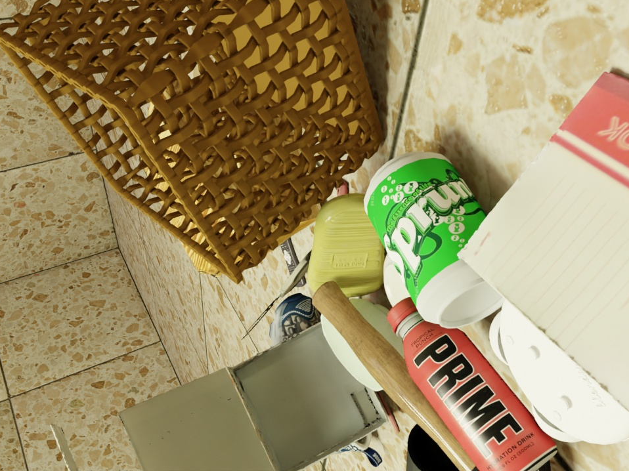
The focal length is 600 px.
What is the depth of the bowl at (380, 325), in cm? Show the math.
Edge pixels: (325, 316), (367, 387)
Real size parallel to the image plane ≈ 9.9 cm
Apparent size = √((367 - 325)² + (387 - 316)²) = 82 px
Distance = focal length × real size / apparent size = 600 × 9.9 / 82 = 72.4 cm
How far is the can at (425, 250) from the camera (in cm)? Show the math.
Edge pixels: (397, 157), (479, 319)
Real size parallel to the image plane ≈ 15.4 cm
Apparent size = √((479 - 397)² + (319 - 157)²) = 182 px
Distance = focal length × real size / apparent size = 600 × 15.4 / 182 = 50.8 cm
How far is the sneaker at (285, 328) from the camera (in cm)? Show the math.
Edge pixels: (302, 294), (375, 466)
Real size parallel to the image plane ≈ 27.7 cm
Apparent size = √((375 - 302)² + (466 - 294)²) = 187 px
Distance = focal length × real size / apparent size = 600 × 27.7 / 187 = 88.9 cm
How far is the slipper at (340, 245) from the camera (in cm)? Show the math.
Edge pixels: (347, 194), (348, 297)
Real size parallel to the image plane ≈ 11.8 cm
Apparent size = √((348 - 347)² + (297 - 194)²) = 103 px
Distance = focal length × real size / apparent size = 600 × 11.8 / 103 = 68.7 cm
